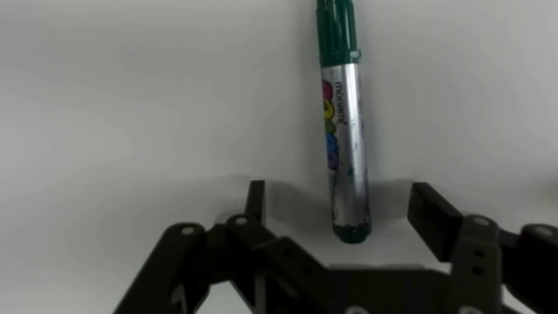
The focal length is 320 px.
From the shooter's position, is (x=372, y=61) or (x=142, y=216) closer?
(x=372, y=61)

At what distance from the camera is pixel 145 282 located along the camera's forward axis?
8.8 centimetres

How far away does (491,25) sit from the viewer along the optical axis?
0.145 m

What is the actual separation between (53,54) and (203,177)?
9.7 centimetres

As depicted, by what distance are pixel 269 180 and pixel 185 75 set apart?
6.8 centimetres

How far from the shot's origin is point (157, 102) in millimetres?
165

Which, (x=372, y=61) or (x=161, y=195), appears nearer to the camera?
(x=372, y=61)

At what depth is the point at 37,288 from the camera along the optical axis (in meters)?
0.200

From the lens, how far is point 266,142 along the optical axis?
166 mm

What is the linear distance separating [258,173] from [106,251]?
0.343 ft

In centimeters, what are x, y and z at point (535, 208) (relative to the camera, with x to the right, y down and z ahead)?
(13.1, 2.6, 16.5)

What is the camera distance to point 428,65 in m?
0.151

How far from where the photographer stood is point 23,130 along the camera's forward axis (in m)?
0.174

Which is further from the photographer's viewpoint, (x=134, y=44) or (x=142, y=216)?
(x=142, y=216)

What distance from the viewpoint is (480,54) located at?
148mm

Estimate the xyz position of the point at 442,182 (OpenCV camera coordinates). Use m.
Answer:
(0.083, 0.012, 0.165)

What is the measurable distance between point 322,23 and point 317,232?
0.107 meters
